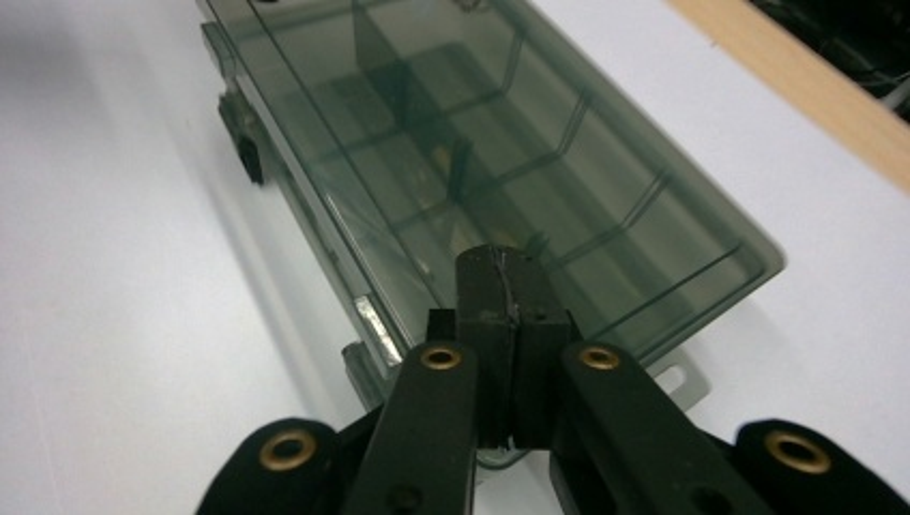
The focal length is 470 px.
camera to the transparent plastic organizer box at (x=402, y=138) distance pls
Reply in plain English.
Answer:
0.224 m from the camera.
